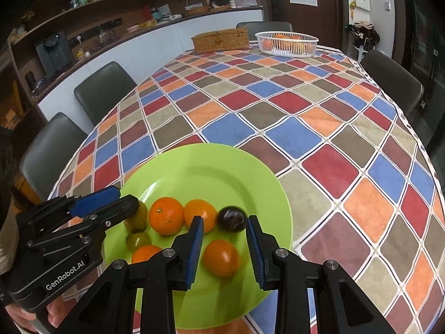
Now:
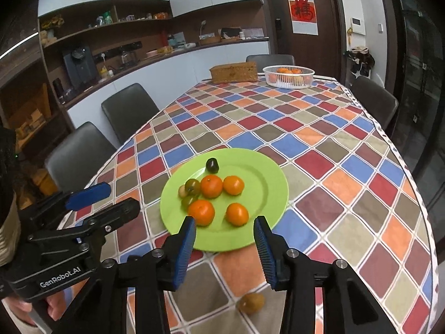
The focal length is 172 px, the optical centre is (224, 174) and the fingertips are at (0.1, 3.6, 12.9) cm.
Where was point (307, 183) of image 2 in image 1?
[322, 206]
